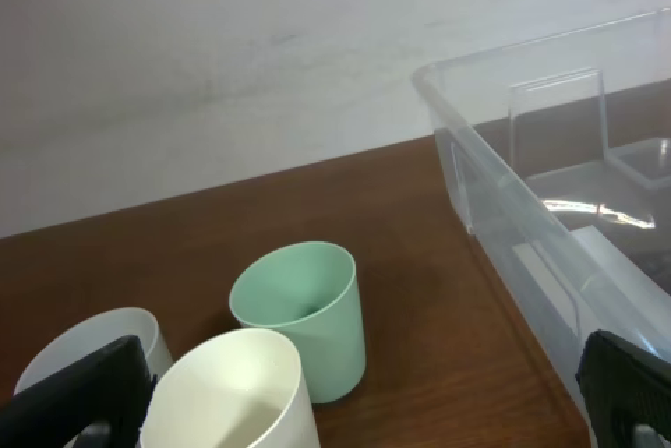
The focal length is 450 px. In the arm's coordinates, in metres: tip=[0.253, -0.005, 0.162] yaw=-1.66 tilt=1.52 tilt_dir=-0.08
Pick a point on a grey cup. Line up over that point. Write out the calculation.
Grey cup: pixel (106, 330)
Spot straight below the gripper: below the picture
Error right in the picture: about -0.189 m
Error up in the picture: about 0.141 m
Picture right, in the arm's axes = (cos(yaw), sin(yaw)) = (cos(-1.66), sin(-1.66)) = (-0.089, -0.996)
Picture up, in the arm's axes = (-sin(yaw), cos(yaw)) = (0.996, -0.089)
Move = error right * picture right + error up * picture up = -0.189 * (-0.089, -0.996) + 0.141 * (0.996, -0.089) = (0.157, 0.176) m
New position = tip + move = (0.253, -0.005) + (0.157, 0.176) = (0.410, 0.171) m
Length of the move = sqrt(0.157^2 + 0.176^2) = 0.236 m
Lined up to begin with (within 0.02 m)? 0.236 >= 0.02, so no
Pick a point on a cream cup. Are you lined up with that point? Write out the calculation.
Cream cup: pixel (222, 392)
Spot straight below the gripper: below the picture
Error right in the picture: about -0.108 m
Error up in the picture: about 0.100 m
Picture right, in the arm's axes = (cos(yaw), sin(yaw)) = (cos(-1.66), sin(-1.66)) = (-0.089, -0.996)
Picture up, in the arm's axes = (-sin(yaw), cos(yaw)) = (0.996, -0.089)
Move = error right * picture right + error up * picture up = -0.108 * (-0.089, -0.996) + 0.100 * (0.996, -0.089) = (0.109, 0.099) m
New position = tip + move = (0.253, -0.005) + (0.109, 0.099) = (0.362, 0.094) m
Length of the move = sqrt(0.109^2 + 0.099^2) = 0.147 m
Lined up (within 0.02 m)? 0.147 >= 0.02, so no
